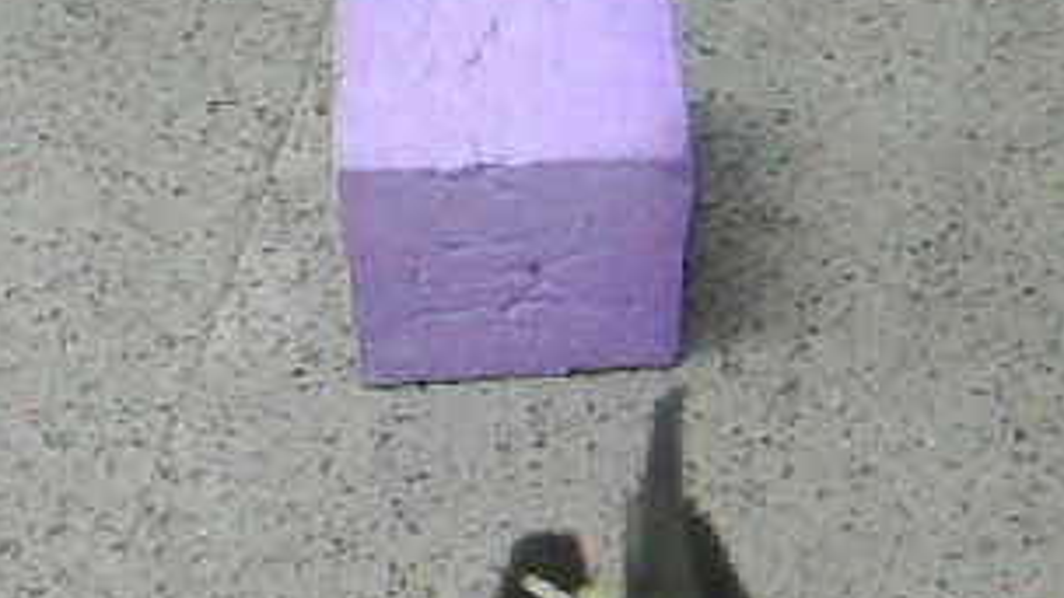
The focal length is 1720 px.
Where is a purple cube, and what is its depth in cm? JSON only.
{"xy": [509, 78], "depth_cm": 28.7}
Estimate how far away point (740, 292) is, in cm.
33.2
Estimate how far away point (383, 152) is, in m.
0.274
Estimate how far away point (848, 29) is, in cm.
38.2
